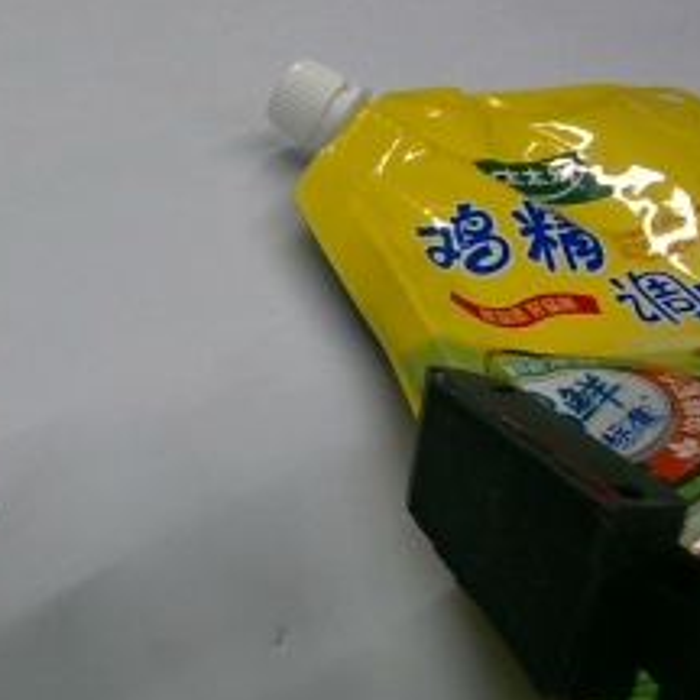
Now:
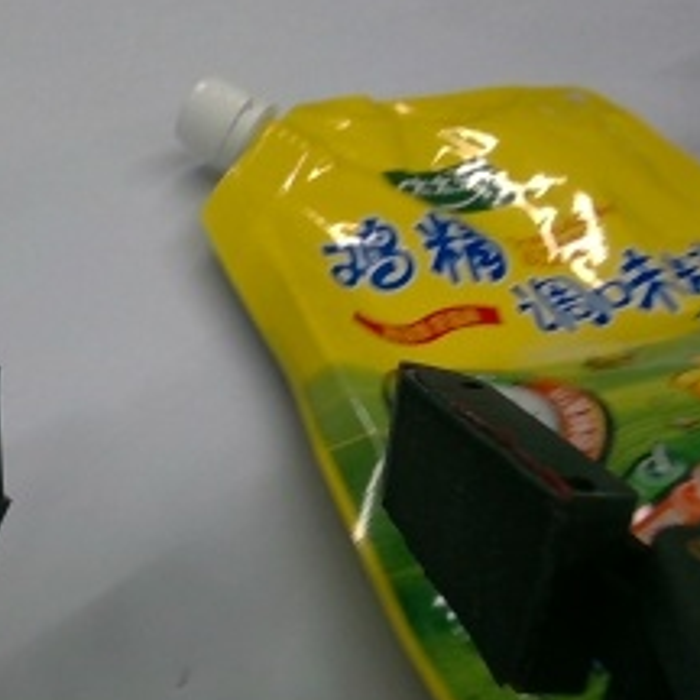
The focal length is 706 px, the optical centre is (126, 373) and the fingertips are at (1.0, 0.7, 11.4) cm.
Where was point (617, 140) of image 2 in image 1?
out of view
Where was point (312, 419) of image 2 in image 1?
[413, 391]
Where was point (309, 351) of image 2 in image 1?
[407, 325]
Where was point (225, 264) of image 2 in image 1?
[319, 240]
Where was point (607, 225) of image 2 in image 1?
out of view
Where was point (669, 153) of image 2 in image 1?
out of view
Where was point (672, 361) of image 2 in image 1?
out of view
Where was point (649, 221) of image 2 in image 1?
out of view
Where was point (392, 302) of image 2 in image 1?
[488, 285]
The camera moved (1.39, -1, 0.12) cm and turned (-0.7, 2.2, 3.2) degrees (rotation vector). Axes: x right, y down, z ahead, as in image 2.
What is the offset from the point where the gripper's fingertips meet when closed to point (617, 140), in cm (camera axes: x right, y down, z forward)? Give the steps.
In image 1: out of view, so can't triangulate
Estimated depth ≈ 20.2 cm
Right of the camera ≈ 14.2 cm
Down from the camera ≈ -6.7 cm
From the fingertips = (right, down, depth) - fingertips = (14.2, -6.7, 20.2) - (1.0, 0.7, 11.4) = (13.2, -7.4, 8.8) cm
Would the fingertips close on that exact spot? no
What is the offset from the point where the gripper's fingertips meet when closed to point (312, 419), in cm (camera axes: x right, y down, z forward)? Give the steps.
In image 1: (413, 391)
Lens distortion: small
Corrected for the turn = (413, 391) rotated by (0.7, -2.2, -3.2) degrees = (382, 367)
Disparity in x = 382 - 312 = 70 px
Pixels from centre = 382 - 126 = 256 px
Depth = (focal length * move right - pixels from centre * move ahead) / disparity = (706 * 1.39 - 256 * 0.12) / 70 = (981.34 - 30.72) / 70 = 950.62 / 70 = 13.6 cm
Right of the camera = (x - centre x) * depth / focal length = (312 - 126) * 13.6 / 706 = 3.6 cm
Down from the camera = (y - centre y) * depth / focal length = (419 - 373) * 13.6 / 706 = 0.9 cm
From the fingertips = (right, down, depth) - fingertips = (3.6, 0.9, 13.6) - (1.0, 0.7, 11.4) = (2.6, 0.2, 2.2) cm
Would the fingertips close on that exact spot? no
